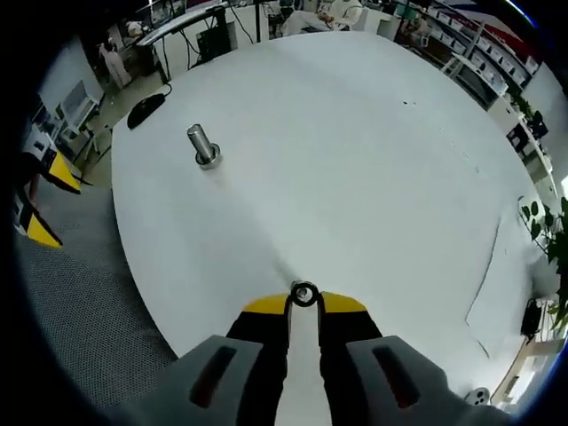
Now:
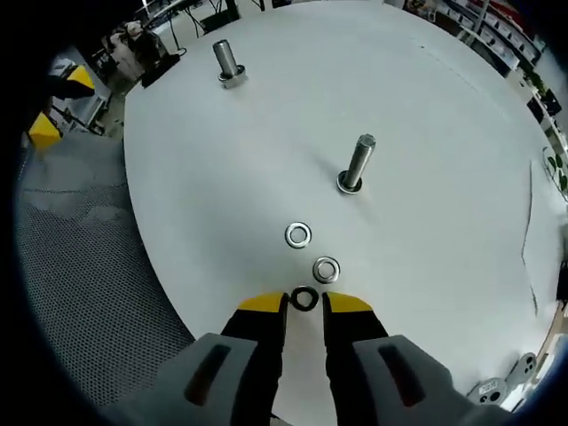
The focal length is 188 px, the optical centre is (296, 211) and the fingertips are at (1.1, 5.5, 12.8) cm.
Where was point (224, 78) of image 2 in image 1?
[200, 160]
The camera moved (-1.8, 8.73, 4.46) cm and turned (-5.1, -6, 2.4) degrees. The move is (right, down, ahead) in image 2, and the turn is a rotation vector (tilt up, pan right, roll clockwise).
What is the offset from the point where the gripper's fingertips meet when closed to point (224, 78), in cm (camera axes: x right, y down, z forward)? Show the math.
Match in image 1: (200, 160)
Lens distortion: too large to triangulate
Depth by eye ≈ 17.7 cm
Right of the camera ≈ -9.1 cm
Down from the camera ≈ -16.5 cm
Offset = (right, down, depth) - fingertips = (-9.1, -16.5, 17.7) - (1.1, 5.5, 12.8) = (-10.2, -22.0, 4.9) cm
Is that point where the fingertips would close? no
